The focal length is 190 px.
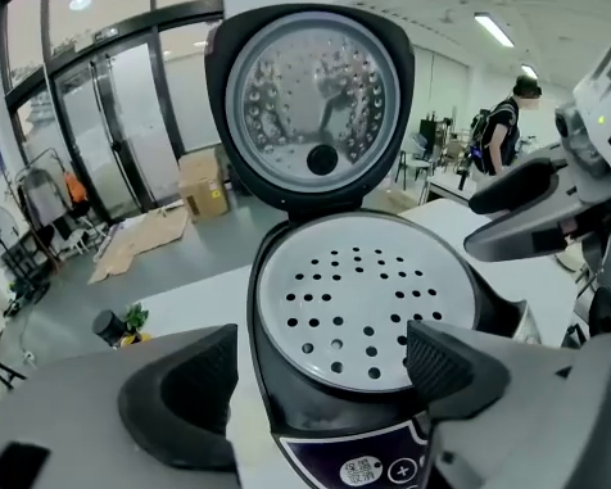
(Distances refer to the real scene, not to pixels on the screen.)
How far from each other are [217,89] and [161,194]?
327.3cm

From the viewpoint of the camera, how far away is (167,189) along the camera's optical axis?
2.576 m

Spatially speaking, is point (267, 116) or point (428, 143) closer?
point (267, 116)

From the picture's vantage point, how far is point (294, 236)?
0.262 metres

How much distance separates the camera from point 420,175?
302.9 cm

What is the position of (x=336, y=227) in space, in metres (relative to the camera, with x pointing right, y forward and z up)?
(0.046, 0.283, 0.025)

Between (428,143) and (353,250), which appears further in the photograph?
(428,143)

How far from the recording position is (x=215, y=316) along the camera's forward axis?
395 mm

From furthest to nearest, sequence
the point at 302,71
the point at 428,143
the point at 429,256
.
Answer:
1. the point at 428,143
2. the point at 429,256
3. the point at 302,71

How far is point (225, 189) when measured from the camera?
247.5 cm

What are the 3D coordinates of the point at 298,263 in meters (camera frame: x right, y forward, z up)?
(-0.010, 0.259, -0.026)

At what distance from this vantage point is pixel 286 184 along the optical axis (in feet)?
0.877

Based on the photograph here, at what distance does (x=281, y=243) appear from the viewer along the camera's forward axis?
252 mm

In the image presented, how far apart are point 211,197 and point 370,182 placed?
2229 millimetres

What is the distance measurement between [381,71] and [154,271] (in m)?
2.208

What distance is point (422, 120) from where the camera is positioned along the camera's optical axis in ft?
9.957

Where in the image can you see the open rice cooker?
(342,448)

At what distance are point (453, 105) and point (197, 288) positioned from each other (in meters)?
5.713
